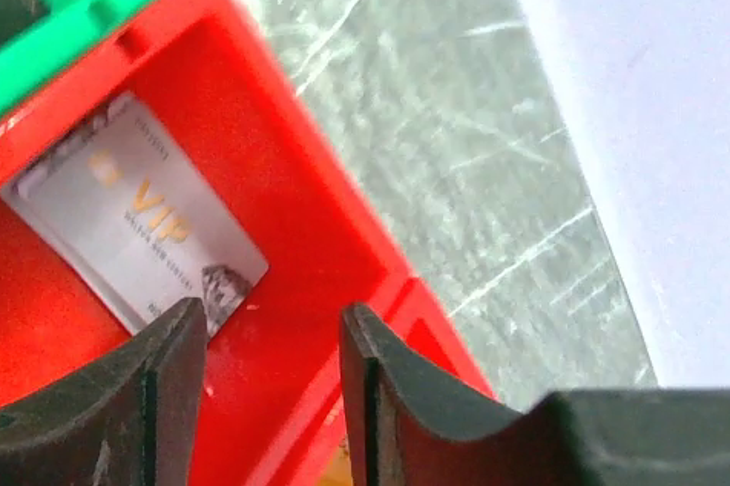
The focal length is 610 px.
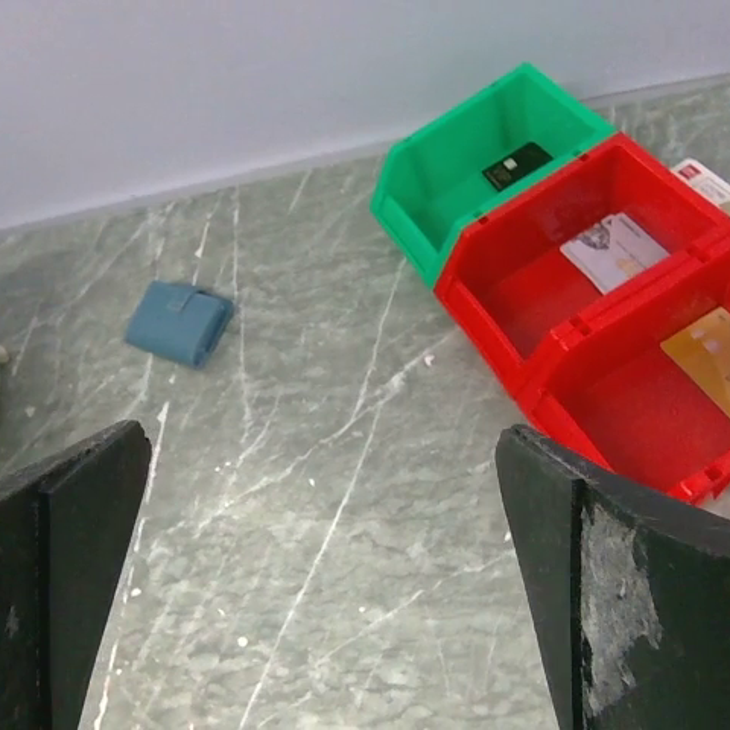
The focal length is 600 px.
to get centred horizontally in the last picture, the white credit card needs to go left.
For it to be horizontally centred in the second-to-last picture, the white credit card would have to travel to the right.
